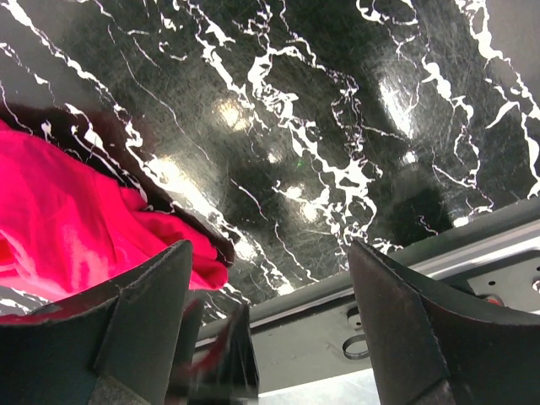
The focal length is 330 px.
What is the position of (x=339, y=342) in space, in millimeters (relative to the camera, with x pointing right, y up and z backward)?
(82, -168, -407)

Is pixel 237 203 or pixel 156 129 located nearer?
pixel 156 129

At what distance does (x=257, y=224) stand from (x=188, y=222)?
0.07 m

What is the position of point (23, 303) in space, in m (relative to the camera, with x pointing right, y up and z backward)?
(-0.377, -0.146, -0.492)

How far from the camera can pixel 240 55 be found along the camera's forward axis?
246mm

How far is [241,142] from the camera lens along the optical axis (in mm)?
285

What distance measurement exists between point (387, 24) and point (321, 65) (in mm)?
50

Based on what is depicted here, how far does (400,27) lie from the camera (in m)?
0.22

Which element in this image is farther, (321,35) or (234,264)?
(234,264)

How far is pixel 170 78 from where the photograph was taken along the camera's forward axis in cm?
26.6

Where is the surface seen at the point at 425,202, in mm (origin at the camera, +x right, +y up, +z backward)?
(132, 3, -286)

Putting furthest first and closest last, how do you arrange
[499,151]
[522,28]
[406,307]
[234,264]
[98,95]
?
[234,264], [98,95], [499,151], [522,28], [406,307]

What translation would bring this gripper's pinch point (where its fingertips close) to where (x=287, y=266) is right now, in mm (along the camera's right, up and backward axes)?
(17, -45, -207)

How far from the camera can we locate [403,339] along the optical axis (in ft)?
0.30

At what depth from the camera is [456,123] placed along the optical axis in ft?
0.81

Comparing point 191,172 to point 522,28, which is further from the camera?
point 191,172

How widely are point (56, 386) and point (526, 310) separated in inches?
15.29

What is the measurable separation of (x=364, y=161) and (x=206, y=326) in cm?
31.0

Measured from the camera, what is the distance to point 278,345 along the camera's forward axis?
43.4cm

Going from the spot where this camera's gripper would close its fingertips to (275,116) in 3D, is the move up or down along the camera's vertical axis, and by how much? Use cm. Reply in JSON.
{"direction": "up", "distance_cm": 9.2}

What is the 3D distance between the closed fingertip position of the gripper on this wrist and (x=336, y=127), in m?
0.15

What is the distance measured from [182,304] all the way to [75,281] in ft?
0.71

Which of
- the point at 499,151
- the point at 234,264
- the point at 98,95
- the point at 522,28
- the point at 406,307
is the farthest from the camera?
the point at 234,264

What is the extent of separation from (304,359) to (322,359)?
26 millimetres

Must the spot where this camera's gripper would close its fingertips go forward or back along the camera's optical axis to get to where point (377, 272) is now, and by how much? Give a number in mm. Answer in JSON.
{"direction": "back", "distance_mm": 35}

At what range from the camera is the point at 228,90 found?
0.861 feet

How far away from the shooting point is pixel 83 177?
301mm
